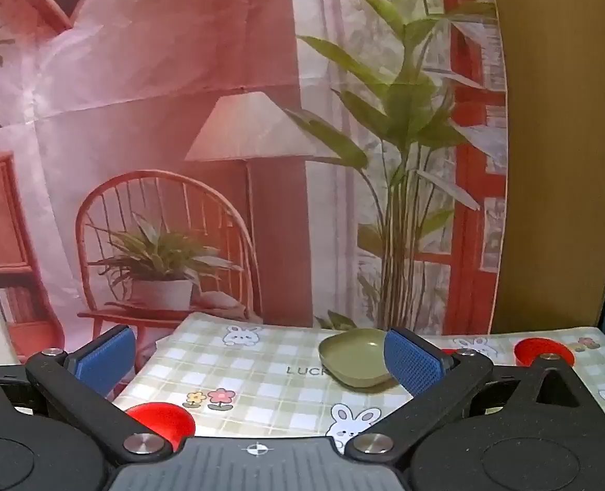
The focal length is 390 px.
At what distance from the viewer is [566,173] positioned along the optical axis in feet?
2.204

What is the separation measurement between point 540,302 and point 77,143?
1.080 meters

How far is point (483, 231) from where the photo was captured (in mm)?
718

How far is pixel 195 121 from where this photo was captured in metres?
0.685

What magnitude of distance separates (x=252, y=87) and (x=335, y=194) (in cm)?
25.0

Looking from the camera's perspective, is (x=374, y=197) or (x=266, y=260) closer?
(x=374, y=197)

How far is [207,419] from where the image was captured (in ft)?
1.739

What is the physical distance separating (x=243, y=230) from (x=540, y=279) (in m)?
0.664

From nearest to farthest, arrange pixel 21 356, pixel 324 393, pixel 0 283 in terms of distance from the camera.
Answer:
pixel 324 393, pixel 0 283, pixel 21 356

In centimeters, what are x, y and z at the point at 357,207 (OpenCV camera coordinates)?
(10.4, -7.2, 73.8)

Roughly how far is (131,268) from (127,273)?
0.018 metres

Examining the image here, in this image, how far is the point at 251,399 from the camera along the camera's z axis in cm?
58.2

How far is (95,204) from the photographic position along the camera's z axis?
0.757 metres

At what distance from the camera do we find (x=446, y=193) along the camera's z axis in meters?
0.705

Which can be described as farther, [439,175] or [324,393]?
[439,175]

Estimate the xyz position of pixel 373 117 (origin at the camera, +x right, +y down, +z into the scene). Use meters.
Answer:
(0.130, -0.227, 0.670)

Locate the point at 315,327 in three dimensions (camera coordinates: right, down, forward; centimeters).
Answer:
(3.1, 18.2, 86.3)

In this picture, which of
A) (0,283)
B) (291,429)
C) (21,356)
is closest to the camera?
(291,429)

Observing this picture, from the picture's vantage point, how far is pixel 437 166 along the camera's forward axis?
2.261ft

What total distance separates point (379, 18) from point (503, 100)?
27.7cm

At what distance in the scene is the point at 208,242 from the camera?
0.794 metres

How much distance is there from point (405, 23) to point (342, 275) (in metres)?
0.507

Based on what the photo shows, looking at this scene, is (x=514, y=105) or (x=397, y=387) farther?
(x=514, y=105)
